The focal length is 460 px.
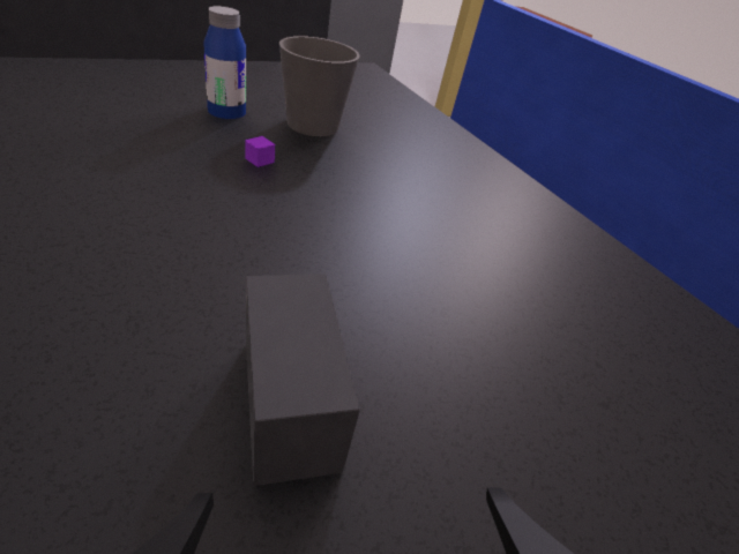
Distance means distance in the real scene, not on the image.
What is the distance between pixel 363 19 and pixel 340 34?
0.130 meters

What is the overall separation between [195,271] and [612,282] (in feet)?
1.147

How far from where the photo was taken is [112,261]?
0.326m

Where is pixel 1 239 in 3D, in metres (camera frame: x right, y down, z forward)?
(-0.257, -0.026, 0.324)

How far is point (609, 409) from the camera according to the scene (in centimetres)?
30.1

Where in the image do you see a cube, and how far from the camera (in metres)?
(260, 151), 0.449 metres

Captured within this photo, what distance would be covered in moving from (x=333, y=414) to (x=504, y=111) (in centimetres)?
77.4

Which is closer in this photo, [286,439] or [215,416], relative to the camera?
[286,439]

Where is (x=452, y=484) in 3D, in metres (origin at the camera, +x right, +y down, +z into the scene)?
(0.044, 0.109, 0.244)

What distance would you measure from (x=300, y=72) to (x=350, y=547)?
43.4 cm

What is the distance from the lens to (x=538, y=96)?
766mm

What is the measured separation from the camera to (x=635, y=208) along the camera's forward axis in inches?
26.07

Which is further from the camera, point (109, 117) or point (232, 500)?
point (109, 117)

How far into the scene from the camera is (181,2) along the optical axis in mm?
784

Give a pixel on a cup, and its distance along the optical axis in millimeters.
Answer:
[316, 82], 485 millimeters

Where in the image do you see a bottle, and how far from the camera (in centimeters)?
(225,65), 49.2 centimeters

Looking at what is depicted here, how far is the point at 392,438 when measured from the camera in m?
0.259

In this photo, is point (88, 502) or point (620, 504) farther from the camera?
point (620, 504)

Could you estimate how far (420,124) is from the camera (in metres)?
0.617

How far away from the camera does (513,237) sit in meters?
0.441
